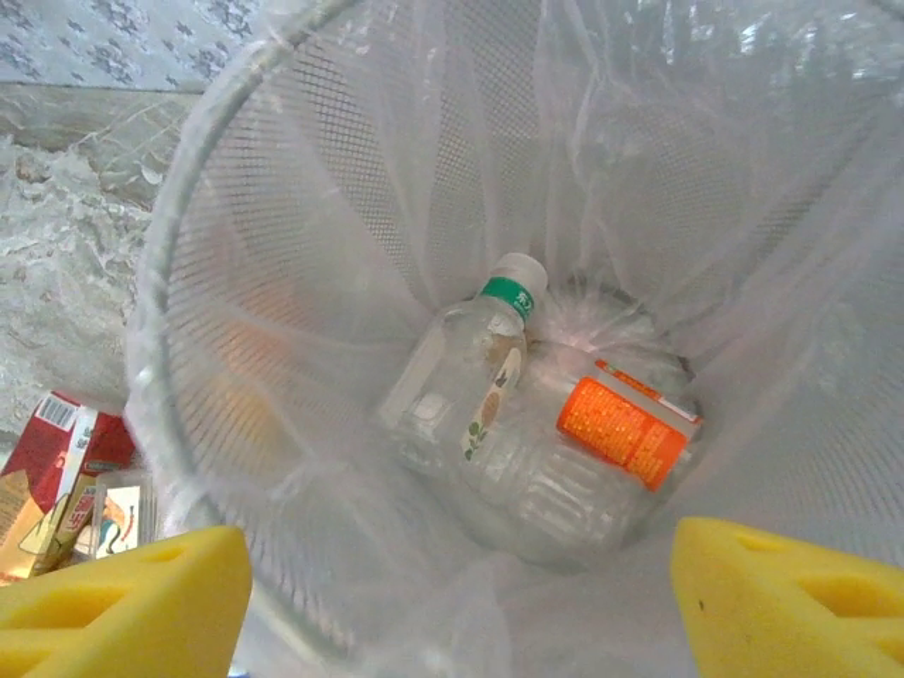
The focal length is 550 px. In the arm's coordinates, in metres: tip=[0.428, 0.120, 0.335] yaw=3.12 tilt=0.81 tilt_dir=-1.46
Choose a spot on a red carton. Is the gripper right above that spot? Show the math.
Red carton: pixel (71, 441)
Spot straight below the gripper: (519, 547)
Error right in the image ≈ -0.317 m
Error up in the image ≈ 0.075 m
Image right, in the arm's axes = (cos(yaw), sin(yaw)) = (cos(3.12), sin(3.12)) = (-1.000, 0.022)
Image up, in the arm's axes = (-sin(yaw), cos(yaw)) = (-0.022, -1.000)
Move = error right × image right + error up × image up = -0.317 × (-1.000, 0.022) + 0.075 × (-0.022, -1.000) = (0.315, -0.082) m
Goal = tip + move = (0.428, 0.120) + (0.315, -0.082) = (0.743, 0.038) m
Length of the move = √(0.315² + (-0.082)²) = 0.325 m
Lined up (within 0.02 m)? 0.325 ≥ 0.02, so no
